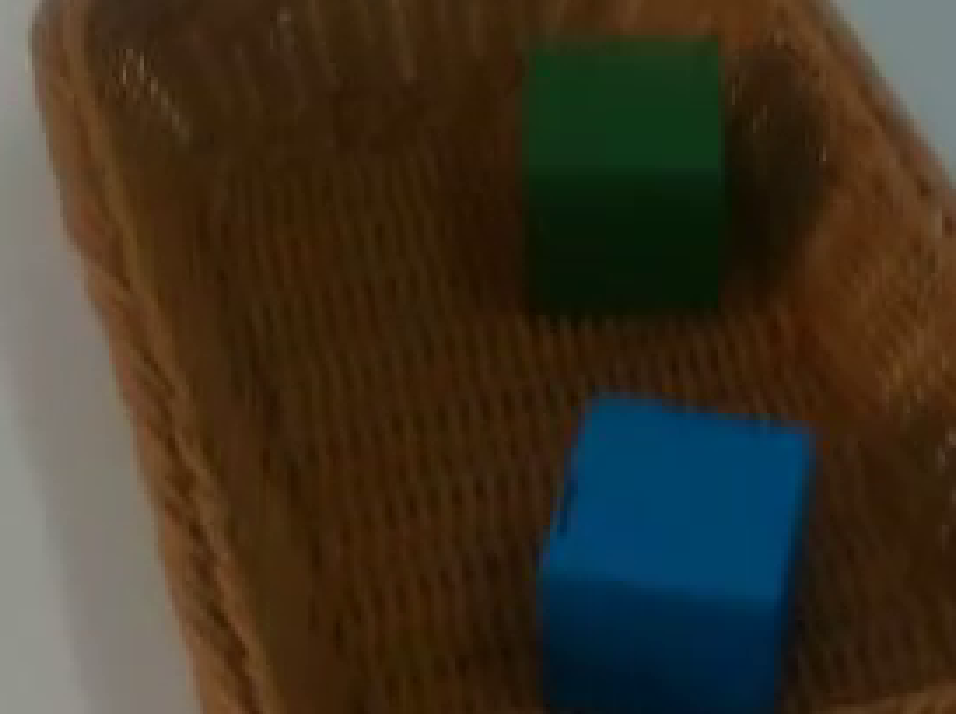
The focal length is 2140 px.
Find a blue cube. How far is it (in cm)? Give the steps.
Position in the image: (670, 554)
Endpoints: (545, 549), (790, 588)
Apparent size = sqrt((790 - 545)^2 + (588 - 549)^2) = 248 px
True size ≈ 5.0 cm
Depth = focal length * true size / apparent size = 2140 * 5.0 / 248 = 43.1 cm
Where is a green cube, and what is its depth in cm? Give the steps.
Position in the image: (625, 173)
Endpoints: (625, 40), (625, 309)
Apparent size = 309 - 40 = 269 px
True size ≈ 6.7 cm
Depth = focal length * true size / apparent size = 2140 * 6.7 / 269 = 53.3 cm
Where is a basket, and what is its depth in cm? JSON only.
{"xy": [281, 99], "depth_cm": 57.8}
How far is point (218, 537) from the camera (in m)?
0.43
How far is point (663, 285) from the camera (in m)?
0.53
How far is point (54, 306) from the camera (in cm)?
56.2
